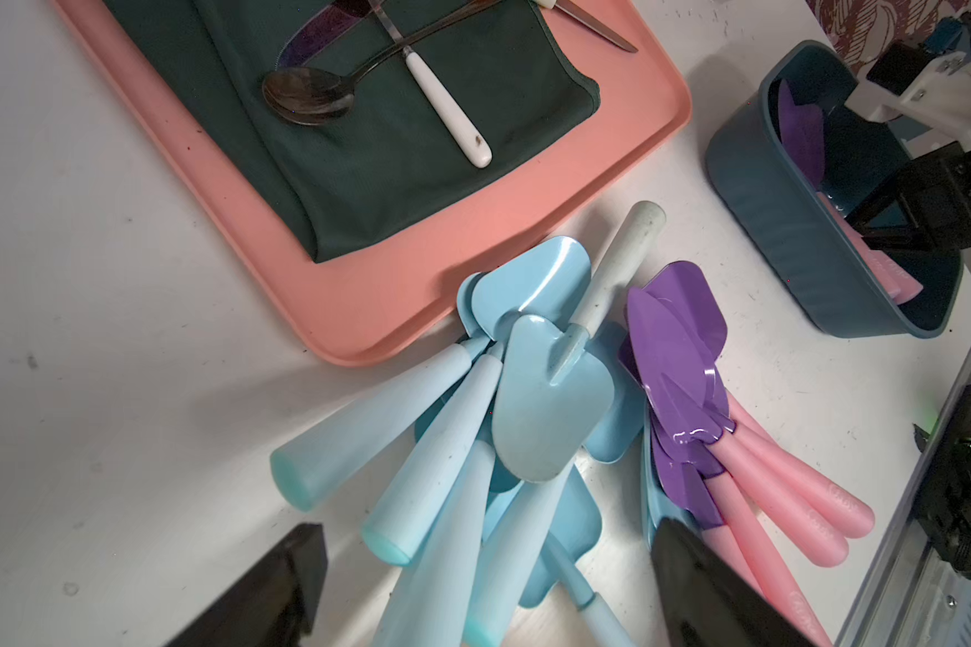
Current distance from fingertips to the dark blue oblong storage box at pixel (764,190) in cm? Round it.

About 34 cm

